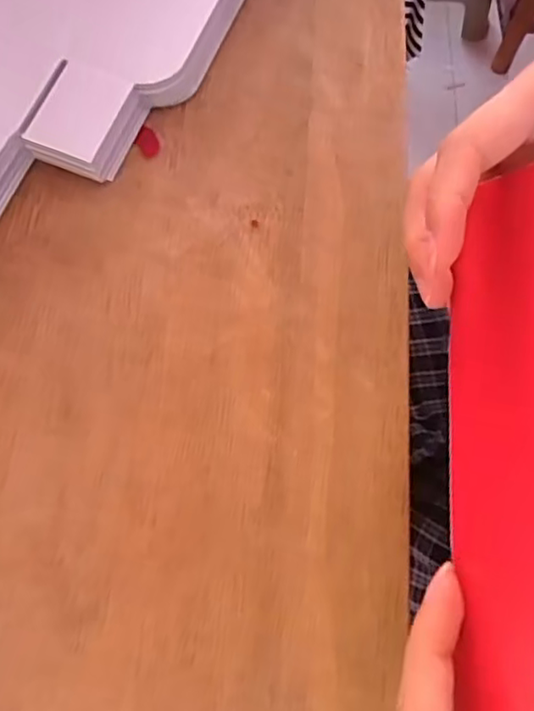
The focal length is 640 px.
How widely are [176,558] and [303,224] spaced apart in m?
0.137

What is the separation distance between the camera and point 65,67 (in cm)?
26.7

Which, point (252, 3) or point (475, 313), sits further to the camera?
point (252, 3)

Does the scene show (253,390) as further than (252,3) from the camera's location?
No

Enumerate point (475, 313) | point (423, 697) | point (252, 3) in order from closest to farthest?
point (423, 697), point (475, 313), point (252, 3)

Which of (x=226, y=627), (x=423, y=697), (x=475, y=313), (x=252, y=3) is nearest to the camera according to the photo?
(x=423, y=697)

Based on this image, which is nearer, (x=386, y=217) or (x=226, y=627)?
(x=226, y=627)

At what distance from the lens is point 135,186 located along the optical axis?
0.277 m

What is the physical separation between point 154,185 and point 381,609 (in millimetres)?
187

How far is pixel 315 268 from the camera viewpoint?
26.4 centimetres

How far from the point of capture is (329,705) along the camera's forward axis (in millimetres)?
228

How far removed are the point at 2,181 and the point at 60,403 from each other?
0.313 ft

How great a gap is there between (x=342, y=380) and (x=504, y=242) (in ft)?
0.272

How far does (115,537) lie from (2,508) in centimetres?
4.2

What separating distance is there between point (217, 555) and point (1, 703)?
0.079 meters

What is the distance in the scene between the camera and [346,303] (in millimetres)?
258

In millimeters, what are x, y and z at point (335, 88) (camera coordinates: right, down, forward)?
(32, -126, 283)

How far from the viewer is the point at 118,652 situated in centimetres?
23.6

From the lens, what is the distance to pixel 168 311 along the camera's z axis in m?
0.262

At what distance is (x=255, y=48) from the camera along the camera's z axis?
11.42 inches

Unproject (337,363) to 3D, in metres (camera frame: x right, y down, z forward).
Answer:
(0.028, 0.001, 0.253)

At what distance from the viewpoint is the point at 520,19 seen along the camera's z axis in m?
1.012

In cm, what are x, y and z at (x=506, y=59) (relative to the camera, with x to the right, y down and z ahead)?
(44.5, -55.2, 109.2)
